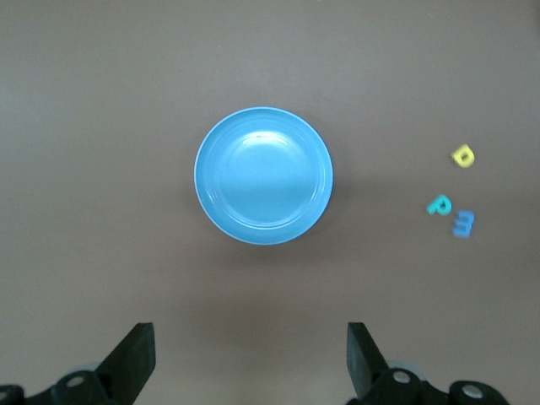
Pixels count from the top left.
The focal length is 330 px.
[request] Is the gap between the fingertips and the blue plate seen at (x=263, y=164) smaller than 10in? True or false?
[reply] False
